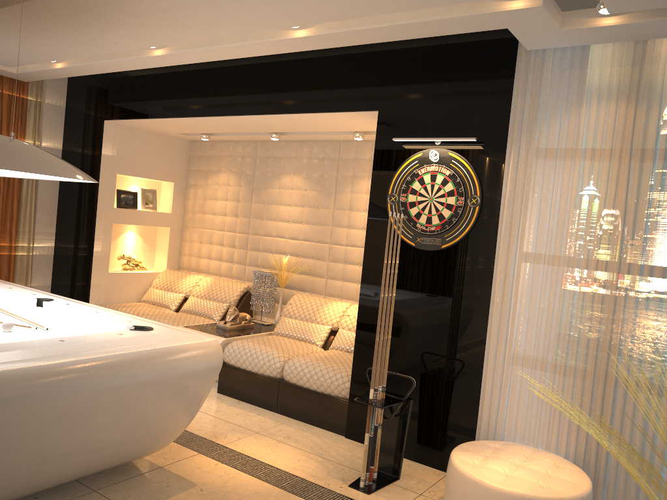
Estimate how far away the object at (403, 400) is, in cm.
349.7
